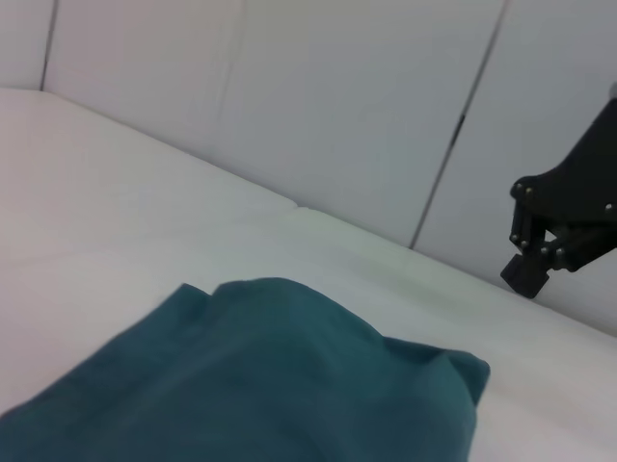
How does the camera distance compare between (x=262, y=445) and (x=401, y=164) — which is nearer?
(x=262, y=445)

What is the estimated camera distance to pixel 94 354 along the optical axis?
0.378 meters

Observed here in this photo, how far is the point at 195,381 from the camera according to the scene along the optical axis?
0.378 metres

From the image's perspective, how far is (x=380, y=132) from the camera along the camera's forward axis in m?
0.840

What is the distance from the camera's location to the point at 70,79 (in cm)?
110.5

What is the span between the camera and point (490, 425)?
0.441 m

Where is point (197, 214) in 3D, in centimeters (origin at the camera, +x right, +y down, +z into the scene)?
(-12.8, -2.5, 71.5)

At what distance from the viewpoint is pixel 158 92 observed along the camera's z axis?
1020 millimetres

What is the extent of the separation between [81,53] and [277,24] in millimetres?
411

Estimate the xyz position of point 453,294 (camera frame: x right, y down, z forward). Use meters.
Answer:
(0.182, 0.072, 0.707)

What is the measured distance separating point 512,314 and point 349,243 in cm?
22.0

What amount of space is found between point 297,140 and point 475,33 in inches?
11.59

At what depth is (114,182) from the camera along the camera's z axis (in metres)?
0.737

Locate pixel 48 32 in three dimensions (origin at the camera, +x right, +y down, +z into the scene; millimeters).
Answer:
(-463, -371, 1086)

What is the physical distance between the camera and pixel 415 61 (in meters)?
0.803

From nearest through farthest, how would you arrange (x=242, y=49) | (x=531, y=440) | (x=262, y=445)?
(x=262, y=445)
(x=531, y=440)
(x=242, y=49)

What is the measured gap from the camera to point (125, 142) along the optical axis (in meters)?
0.949

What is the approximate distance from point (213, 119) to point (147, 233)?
414 millimetres

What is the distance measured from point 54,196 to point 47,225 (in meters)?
0.087

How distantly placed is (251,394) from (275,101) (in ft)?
2.038

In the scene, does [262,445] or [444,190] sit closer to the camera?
[262,445]

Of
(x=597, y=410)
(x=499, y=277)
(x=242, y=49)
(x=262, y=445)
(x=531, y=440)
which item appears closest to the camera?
(x=262, y=445)
